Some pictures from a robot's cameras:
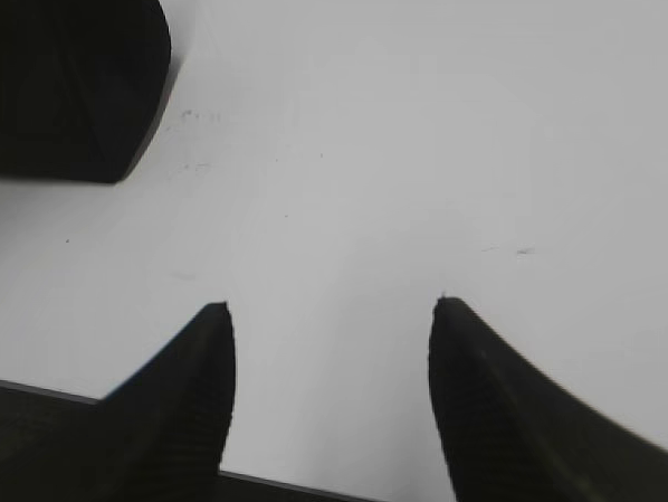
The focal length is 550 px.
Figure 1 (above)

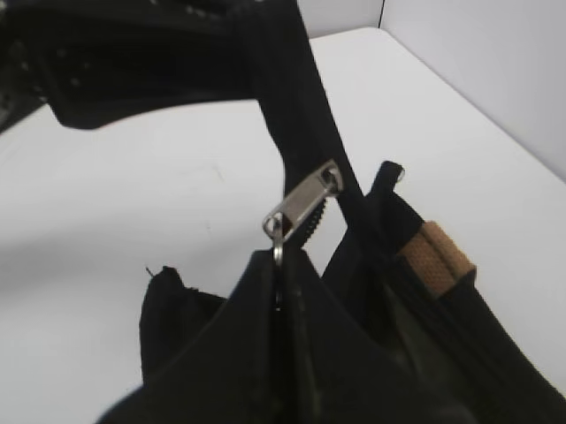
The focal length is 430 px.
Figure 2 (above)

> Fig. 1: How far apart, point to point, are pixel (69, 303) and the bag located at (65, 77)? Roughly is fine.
132 mm
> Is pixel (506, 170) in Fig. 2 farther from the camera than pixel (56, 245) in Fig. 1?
yes
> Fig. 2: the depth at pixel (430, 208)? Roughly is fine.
427 mm
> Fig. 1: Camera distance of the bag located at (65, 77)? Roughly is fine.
305 mm
